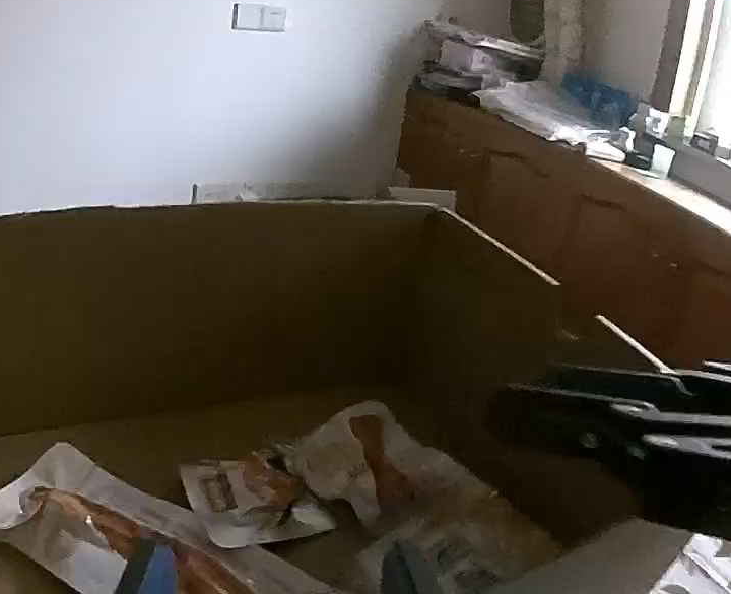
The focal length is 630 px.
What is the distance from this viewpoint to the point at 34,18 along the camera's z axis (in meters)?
1.467

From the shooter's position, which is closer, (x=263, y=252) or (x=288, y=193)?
(x=263, y=252)

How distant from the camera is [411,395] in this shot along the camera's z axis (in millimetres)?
397

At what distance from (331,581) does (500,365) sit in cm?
14.6

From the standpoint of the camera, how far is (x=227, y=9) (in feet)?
5.775

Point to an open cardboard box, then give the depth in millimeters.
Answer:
(186, 294), 318 millimeters

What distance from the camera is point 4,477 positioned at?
26.8 centimetres

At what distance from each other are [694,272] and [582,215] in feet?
1.247

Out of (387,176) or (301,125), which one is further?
(387,176)

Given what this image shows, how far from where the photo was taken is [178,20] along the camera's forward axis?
1698mm

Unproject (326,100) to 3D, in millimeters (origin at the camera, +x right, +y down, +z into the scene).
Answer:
(-119, -681, 2077)

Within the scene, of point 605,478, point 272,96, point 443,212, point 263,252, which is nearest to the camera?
point 605,478

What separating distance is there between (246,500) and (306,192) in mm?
1997

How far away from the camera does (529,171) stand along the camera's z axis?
1.779 metres

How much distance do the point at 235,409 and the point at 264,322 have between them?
57 mm

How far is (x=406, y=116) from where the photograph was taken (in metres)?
2.247

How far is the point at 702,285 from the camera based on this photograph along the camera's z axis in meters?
1.328

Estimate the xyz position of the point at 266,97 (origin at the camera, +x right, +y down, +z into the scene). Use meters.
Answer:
(-0.307, -0.662, 1.971)
